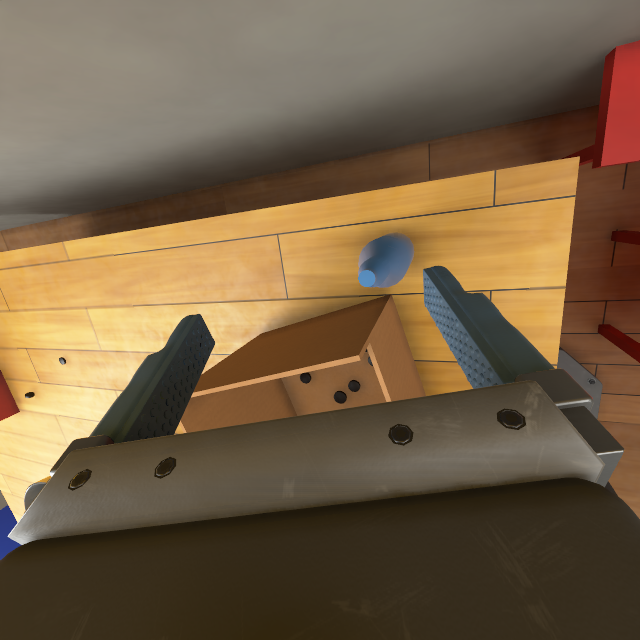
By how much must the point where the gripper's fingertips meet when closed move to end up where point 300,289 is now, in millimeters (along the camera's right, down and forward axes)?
(-35, -55, 459)

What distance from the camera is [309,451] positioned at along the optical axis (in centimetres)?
6.1

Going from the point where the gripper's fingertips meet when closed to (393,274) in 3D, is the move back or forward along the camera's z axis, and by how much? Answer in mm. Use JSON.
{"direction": "forward", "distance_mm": 239}

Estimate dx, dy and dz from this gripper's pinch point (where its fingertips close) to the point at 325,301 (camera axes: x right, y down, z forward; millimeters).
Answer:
(15, -31, 449)

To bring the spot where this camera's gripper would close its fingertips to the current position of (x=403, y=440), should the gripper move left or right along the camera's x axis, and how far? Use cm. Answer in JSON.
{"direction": "right", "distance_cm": 2.0}

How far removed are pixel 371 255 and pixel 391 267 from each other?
0.030 meters

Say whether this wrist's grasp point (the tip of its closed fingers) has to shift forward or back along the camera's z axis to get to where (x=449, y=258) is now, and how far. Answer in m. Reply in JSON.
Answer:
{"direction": "forward", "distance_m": 0.350}

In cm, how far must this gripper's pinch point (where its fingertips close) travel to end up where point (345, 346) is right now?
21.1

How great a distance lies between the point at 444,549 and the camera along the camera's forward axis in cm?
4.3

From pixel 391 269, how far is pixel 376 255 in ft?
0.094

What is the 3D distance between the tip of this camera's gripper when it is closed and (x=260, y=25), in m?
0.432

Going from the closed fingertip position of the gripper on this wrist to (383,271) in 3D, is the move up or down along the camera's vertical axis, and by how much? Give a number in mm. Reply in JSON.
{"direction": "up", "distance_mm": 47}

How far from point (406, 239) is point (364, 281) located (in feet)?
0.660

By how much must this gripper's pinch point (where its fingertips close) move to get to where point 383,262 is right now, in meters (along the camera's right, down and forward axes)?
(0.076, -0.059, 0.190)

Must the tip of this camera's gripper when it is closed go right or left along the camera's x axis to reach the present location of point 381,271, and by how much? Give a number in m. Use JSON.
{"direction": "right", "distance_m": 0.072}

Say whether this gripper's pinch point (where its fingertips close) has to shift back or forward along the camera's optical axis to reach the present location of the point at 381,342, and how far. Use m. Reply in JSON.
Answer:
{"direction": "forward", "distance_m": 0.252}

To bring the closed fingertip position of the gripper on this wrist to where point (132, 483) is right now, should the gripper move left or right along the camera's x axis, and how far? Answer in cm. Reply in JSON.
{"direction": "left", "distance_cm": 3.5}

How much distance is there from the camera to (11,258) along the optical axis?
2.946 ft

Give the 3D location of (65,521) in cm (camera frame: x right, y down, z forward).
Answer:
(-5.0, 4.0, 6.0)

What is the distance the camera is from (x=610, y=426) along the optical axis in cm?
117.5
